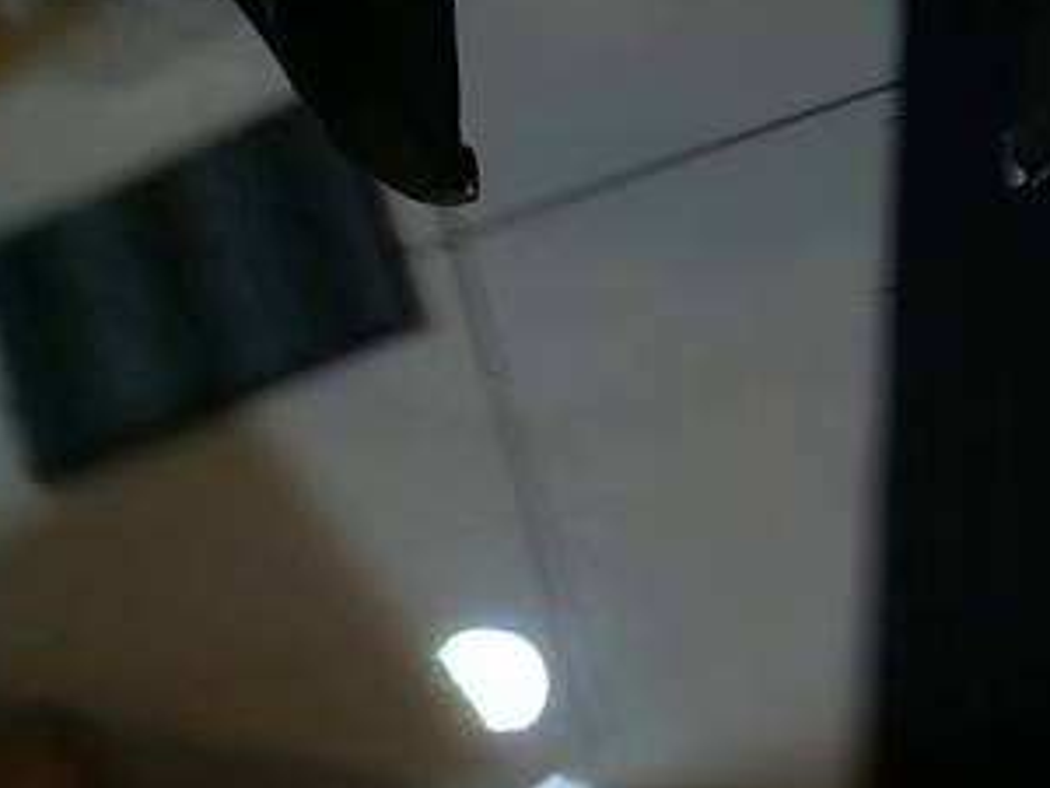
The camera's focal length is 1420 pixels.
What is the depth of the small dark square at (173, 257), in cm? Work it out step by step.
Physical size ≈ 15.2 cm
Endpoints: (139, 178), (236, 400)
Size in the image = √((236 − 139)² + (400 − 178)²) = 242 px
Distance = focal length × physical size ÷ size in the image = 1420 × 15.2 ÷ 242 = 89.2 cm
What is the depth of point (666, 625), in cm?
89.4
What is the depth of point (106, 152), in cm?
88.6
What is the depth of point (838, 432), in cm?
89.7
